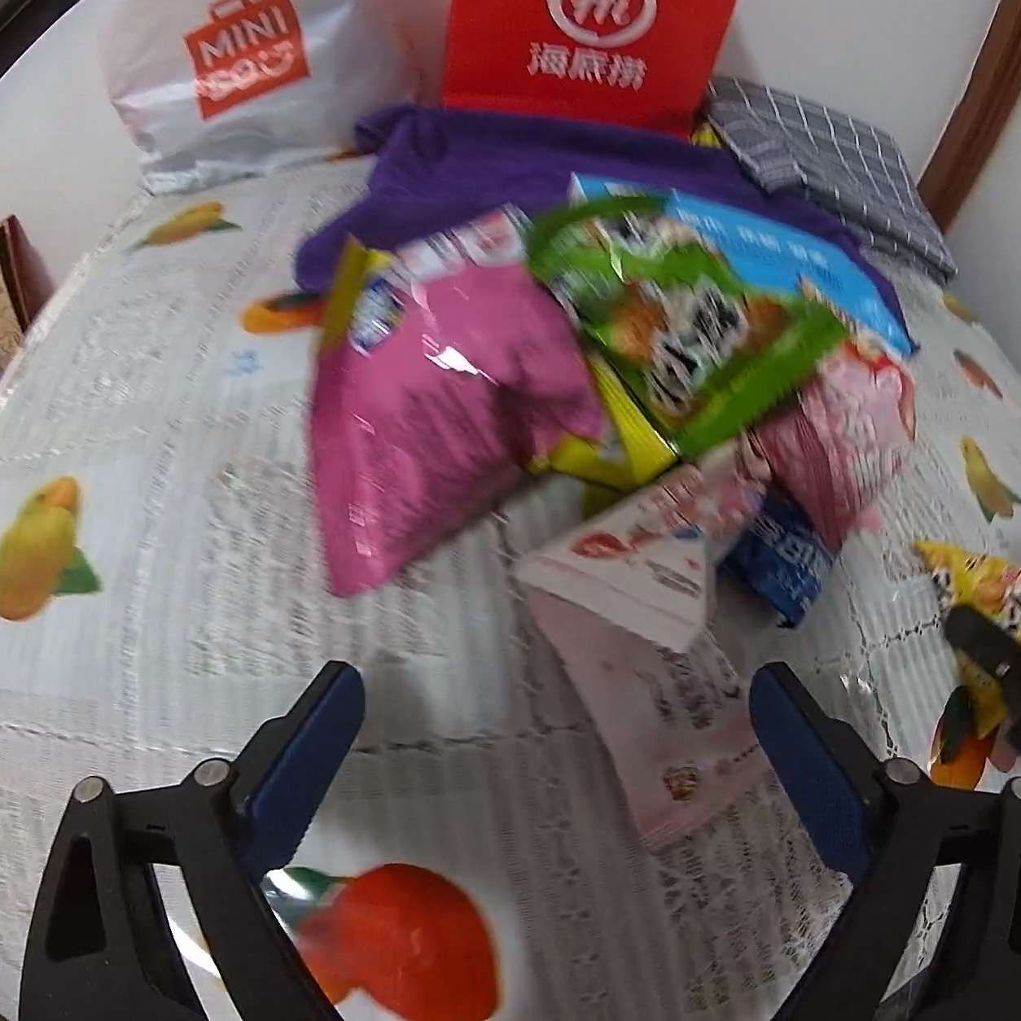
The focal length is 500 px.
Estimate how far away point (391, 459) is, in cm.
12.2
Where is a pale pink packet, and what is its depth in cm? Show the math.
Position in the image: (668, 714)
Edge pixels: (593, 720), (724, 656)
Apparent span = √((724 - 593)² + (720 - 656)²) = 146 px
True span ≈ 3.8 cm
Distance from the camera = focal length × true span / apparent span = 500 × 3.8 / 146 = 13.0 cm
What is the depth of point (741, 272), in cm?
16.1
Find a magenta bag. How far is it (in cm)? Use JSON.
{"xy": [428, 423], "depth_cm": 11.8}
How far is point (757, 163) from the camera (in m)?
0.315
